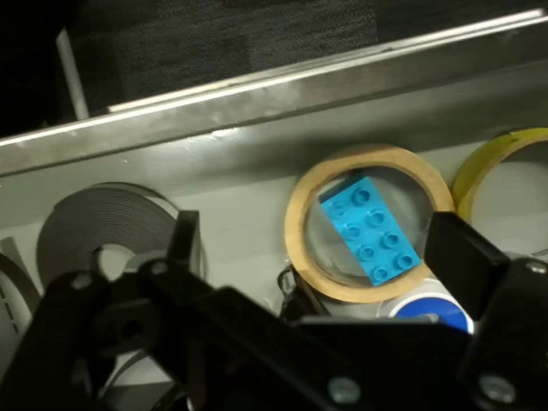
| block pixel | (x=370, y=232) |
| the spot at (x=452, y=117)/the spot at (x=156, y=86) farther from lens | the spot at (x=156, y=86) |
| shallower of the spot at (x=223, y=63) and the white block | not found |
